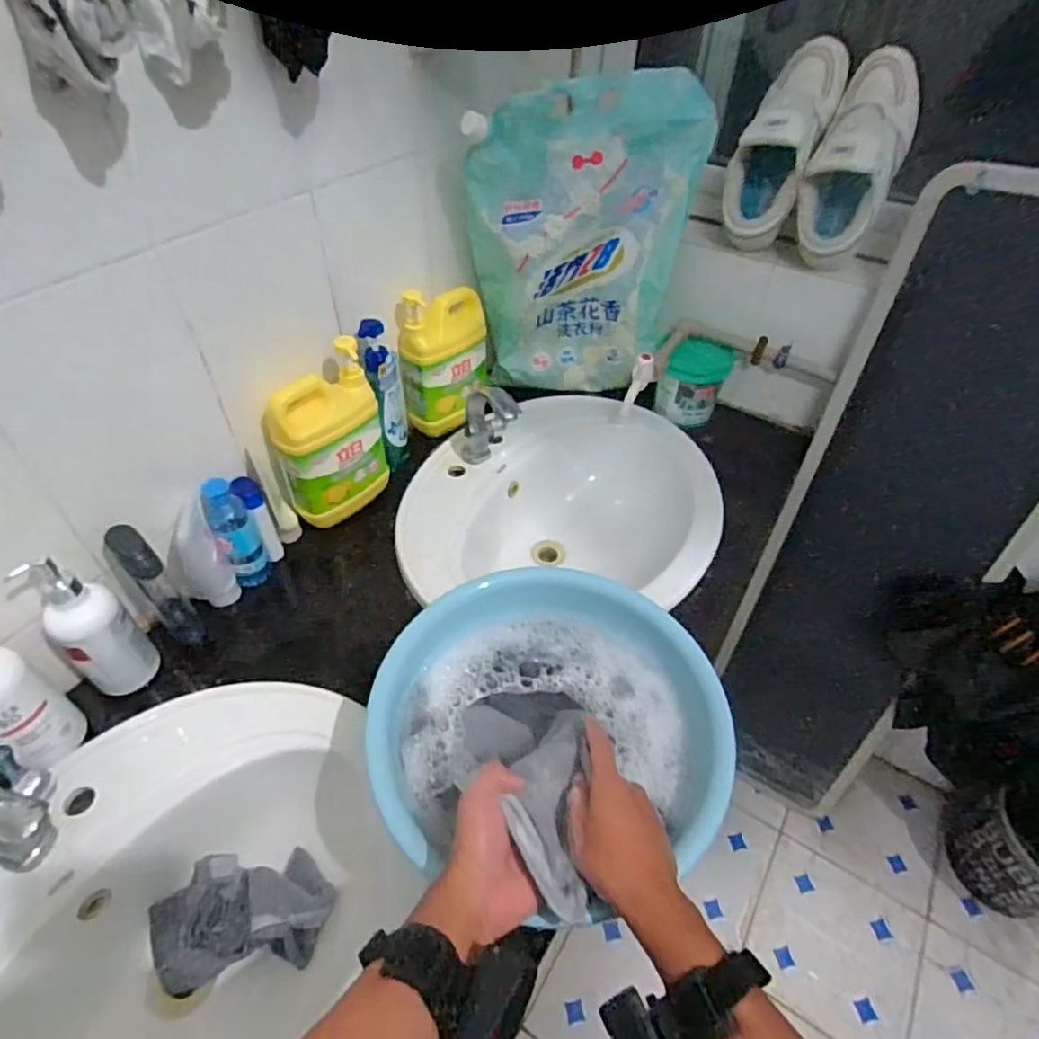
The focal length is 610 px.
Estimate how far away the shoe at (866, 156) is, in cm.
82.6
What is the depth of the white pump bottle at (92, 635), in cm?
64.8
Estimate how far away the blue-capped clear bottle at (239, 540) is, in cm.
77.3
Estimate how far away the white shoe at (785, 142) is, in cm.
85.8
